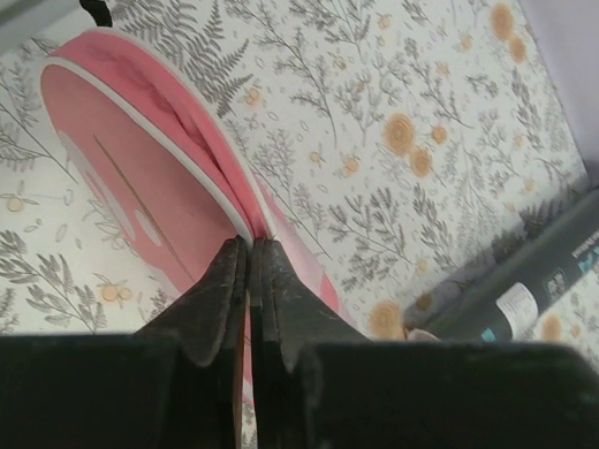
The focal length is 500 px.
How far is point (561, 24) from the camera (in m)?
0.57
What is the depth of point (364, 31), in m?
0.46
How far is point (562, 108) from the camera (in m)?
0.62
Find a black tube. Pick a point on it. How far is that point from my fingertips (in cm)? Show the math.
Where the fingertips would meet: pixel (255, 251), depth ≈ 14.9 cm
Black tube: pixel (492, 314), depth ≈ 47.5 cm
Forward = object depth - fingertip depth = 47.5 - 14.9 = 32.6 cm
Right of the fingertips ≈ 22.4 cm
Down from the fingertips ≈ 10.3 cm
Total distance = √(forward² + right² + down²) = √(32.6² + 22.4² + 10.3²) = 40.9 cm
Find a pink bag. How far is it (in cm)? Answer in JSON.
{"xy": [164, 168], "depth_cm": 14.8}
